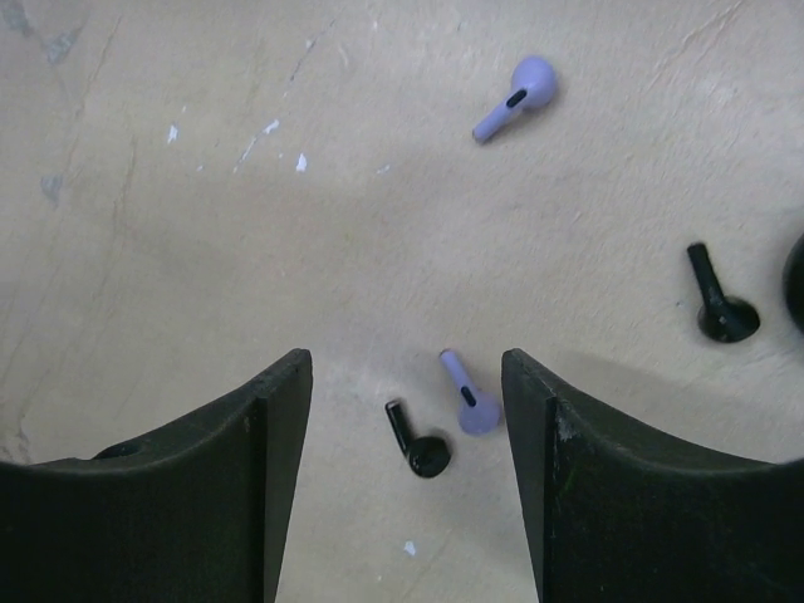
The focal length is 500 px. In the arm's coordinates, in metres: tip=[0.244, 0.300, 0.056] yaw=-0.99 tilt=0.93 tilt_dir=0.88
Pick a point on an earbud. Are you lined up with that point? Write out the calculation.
Earbud: pixel (534, 84)
Where the gripper would land if it went straight down: (445, 347)
Offset right in the image ≈ 0.034 m
Offset up in the image ≈ 0.089 m
Image right, in the arm's axes = (cos(yaw), sin(yaw)) = (cos(-0.99), sin(-0.99)) = (0.549, -0.836)
Image up, in the arm's axes = (-sin(yaw), cos(yaw)) = (0.836, 0.549)
Move = offset right × image right + offset up × image up = 0.034 × (0.549, -0.836) + 0.089 × (0.836, 0.549) = (0.093, 0.020) m
Goal = tip + move = (0.244, 0.300) + (0.093, 0.020) = (0.337, 0.320) m
Length of the move = √(0.093² + 0.020²) = 0.095 m
Lined up (within 0.02 m)? 0.095 ≥ 0.02, so no
